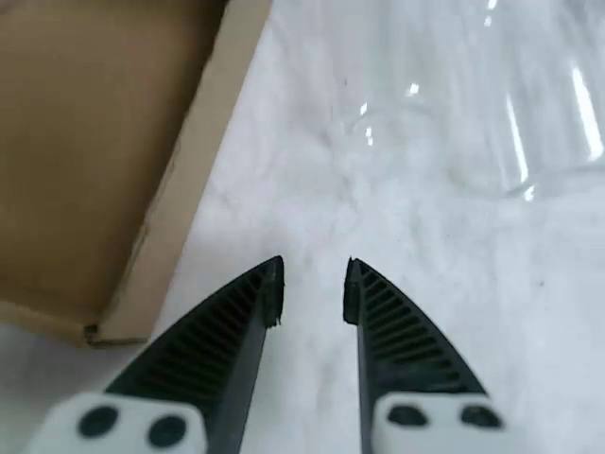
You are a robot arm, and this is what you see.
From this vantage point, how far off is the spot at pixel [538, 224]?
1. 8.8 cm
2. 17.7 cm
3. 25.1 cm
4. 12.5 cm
2

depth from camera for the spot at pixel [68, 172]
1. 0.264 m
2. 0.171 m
2

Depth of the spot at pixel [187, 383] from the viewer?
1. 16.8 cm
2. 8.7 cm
2

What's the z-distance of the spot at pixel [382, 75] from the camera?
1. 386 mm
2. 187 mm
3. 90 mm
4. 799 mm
2

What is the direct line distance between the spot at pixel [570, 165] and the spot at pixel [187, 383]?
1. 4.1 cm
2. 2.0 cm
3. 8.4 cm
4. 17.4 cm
4

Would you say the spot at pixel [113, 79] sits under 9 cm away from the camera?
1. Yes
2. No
2

